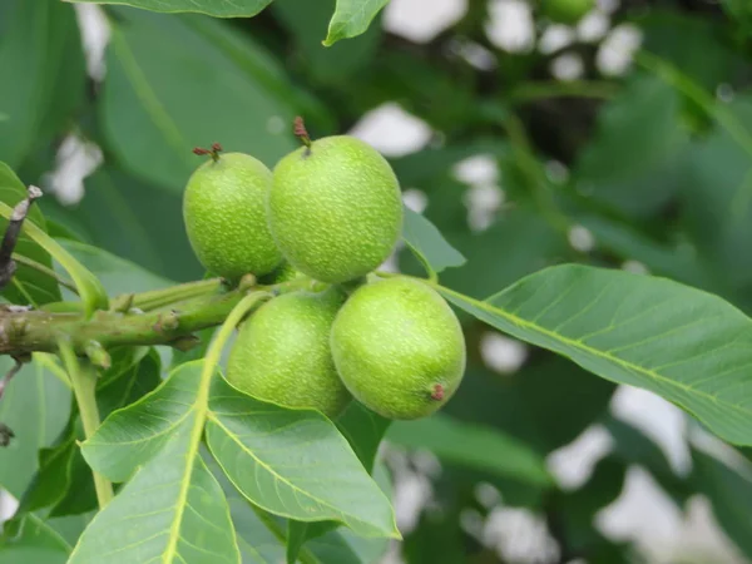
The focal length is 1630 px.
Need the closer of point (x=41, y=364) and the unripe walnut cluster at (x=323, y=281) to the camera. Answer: the unripe walnut cluster at (x=323, y=281)
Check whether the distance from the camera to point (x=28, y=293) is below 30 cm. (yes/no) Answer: no
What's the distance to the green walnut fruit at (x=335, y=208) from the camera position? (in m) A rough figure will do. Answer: 0.45 m
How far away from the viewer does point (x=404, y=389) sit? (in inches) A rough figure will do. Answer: 17 in
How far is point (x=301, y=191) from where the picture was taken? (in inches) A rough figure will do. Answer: 17 in
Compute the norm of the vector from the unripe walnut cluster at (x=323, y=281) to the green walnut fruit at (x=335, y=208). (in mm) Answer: 23 mm
